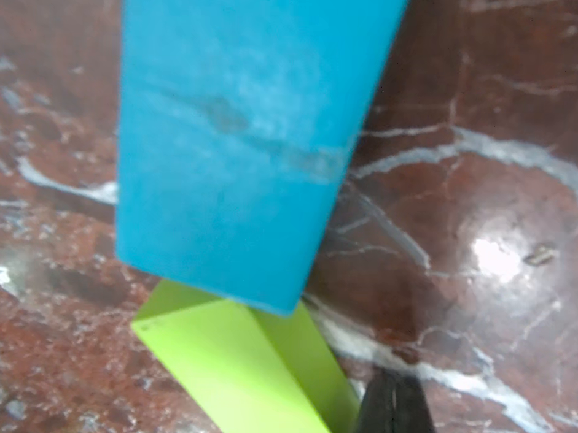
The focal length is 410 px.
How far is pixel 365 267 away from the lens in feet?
0.268

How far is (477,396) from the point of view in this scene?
0.095 m

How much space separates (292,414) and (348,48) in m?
0.071

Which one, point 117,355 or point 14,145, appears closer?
point 14,145

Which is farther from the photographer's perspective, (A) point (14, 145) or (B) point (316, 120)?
(A) point (14, 145)

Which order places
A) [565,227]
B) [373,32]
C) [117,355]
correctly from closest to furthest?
1. [373,32]
2. [565,227]
3. [117,355]

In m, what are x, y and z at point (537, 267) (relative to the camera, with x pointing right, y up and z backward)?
(0.046, -0.009, -0.070)

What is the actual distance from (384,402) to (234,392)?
0.098ft

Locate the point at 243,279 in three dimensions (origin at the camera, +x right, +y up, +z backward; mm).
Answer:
(-6, -9, -70)

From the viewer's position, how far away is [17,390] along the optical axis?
0.459 feet

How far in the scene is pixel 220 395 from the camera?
0.303 feet

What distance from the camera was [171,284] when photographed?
87 mm

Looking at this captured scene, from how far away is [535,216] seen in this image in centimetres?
6.5

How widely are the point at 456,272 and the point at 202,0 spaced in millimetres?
60

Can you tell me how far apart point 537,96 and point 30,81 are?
0.081 meters

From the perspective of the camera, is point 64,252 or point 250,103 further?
point 64,252

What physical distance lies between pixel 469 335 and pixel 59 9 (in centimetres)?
9.1

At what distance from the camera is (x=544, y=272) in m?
0.071

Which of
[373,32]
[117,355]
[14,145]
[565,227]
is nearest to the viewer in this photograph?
[373,32]

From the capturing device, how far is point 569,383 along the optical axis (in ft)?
0.279

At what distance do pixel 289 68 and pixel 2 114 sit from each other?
0.196 ft

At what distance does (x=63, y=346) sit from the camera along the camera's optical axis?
0.122 m

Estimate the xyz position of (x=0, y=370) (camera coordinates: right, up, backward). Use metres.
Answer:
(-0.072, -0.036, -0.136)
